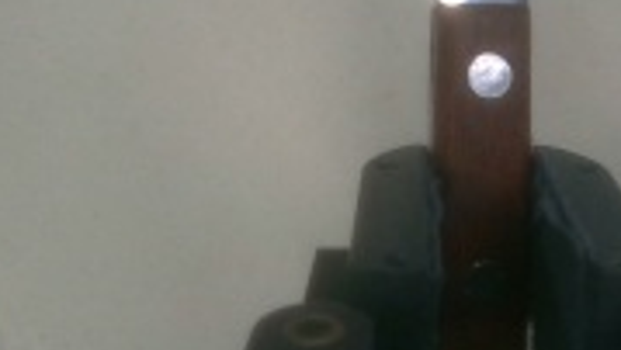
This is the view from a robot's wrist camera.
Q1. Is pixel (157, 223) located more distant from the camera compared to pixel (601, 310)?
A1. Yes.

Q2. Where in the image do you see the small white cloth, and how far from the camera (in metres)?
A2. Small white cloth not found.

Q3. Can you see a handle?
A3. Yes.

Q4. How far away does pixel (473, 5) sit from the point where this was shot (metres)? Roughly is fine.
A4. 0.09

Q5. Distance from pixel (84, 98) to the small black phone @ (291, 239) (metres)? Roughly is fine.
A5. No small black phone in this image.

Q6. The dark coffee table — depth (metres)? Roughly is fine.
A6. No dark coffee table in this image.

